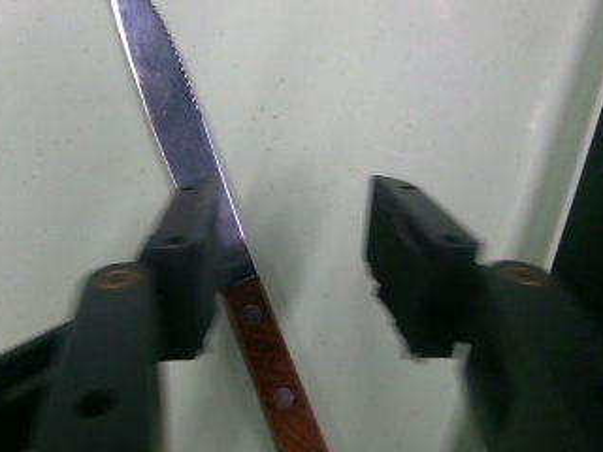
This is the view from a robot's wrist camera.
1. In this image, is pixel x=519, y=321 over 0.04 m away from the camera? True or false?
true
2. Nearer to camera: pixel x=289, y=413, or pixel x=80, y=315? Answer in a sentence.
Comparing pixel x=289, y=413 with pixel x=80, y=315, the nearer to the camera is pixel x=80, y=315.
3. Does the camera see pixel x=146, y=326 at a greater distance than pixel x=311, y=153? True or false?
false
4. Where along the depth axis is pixel x=66, y=44, counting from the camera? (Unit: m) Answer in a sentence.
Relative to the camera, pixel x=66, y=44 sits at a depth of 0.115 m.
5. I'd like the distance from the camera to pixel x=66, y=66. (Unit: m) Answer in a sentence.
Along the camera's viewing axis, pixel x=66, y=66 is 0.115 m out.
6. Pixel x=146, y=326 to pixel x=66, y=44, how far? (Unit: m) Answer in a sentence.
Pixel x=146, y=326 and pixel x=66, y=44 are 0.100 m apart.
